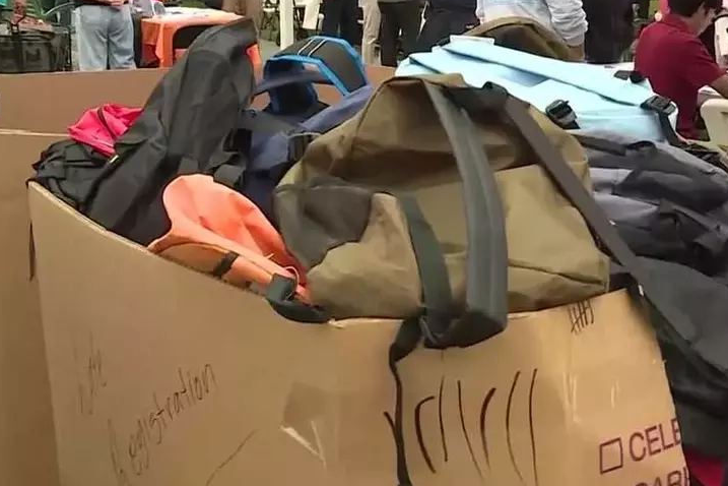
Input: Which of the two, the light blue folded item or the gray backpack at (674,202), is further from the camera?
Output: The light blue folded item
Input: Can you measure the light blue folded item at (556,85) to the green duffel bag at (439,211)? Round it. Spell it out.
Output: Eighty centimetres
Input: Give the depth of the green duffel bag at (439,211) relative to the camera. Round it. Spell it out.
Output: Two hundred eleven centimetres
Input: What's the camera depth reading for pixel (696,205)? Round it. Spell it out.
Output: Two hundred thirty-six centimetres
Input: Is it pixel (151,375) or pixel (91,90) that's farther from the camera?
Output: Pixel (91,90)
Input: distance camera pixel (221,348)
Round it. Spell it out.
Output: Two hundred fourteen centimetres
